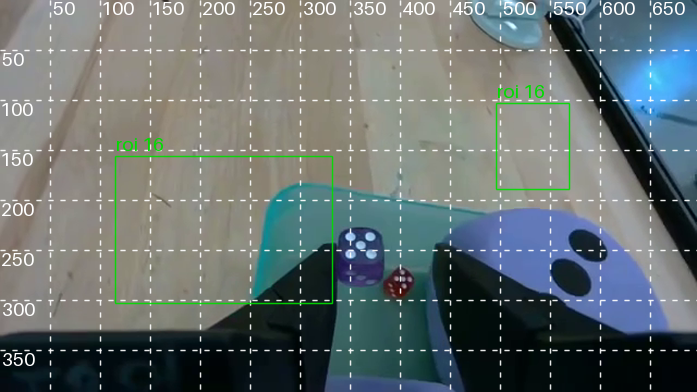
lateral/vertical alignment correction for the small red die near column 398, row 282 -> 1.6 centimeters right, 5.9 centimeters down
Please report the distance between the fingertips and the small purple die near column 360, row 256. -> about 1.2 centimeters
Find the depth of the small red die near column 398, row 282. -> about 19.7 centimeters
